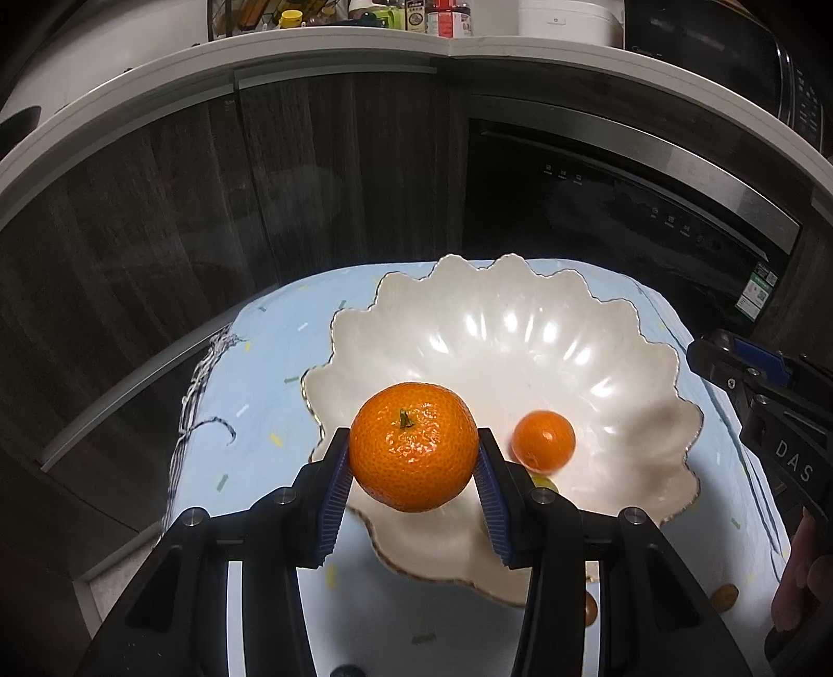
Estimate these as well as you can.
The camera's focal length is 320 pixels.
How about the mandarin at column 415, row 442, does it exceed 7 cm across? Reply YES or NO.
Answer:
NO
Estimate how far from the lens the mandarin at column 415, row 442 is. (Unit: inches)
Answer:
3.6 in
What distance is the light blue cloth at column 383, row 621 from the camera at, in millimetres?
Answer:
146 mm
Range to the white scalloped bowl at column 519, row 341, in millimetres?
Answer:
289 mm
